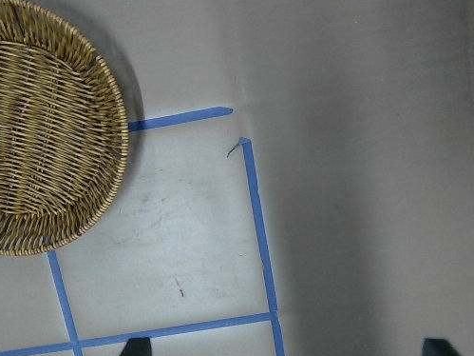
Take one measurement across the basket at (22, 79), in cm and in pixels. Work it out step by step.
Physical size ≈ 24.1 cm
Edges: (31, 3), (31, 253)
Size in the image = 253 - 3 = 250 px
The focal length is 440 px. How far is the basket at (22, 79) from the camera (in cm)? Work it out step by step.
Distance from the camera = focal length × physical size / size in the image = 440 × 24.1 / 250 = 42.4 cm
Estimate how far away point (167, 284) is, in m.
0.497
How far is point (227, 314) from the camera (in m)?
0.504
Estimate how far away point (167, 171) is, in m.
0.469
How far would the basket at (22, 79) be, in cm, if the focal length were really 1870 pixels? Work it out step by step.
Distance from the camera = focal length × physical size / size in the image = 1870 × 24.1 / 250 = 180.3 cm
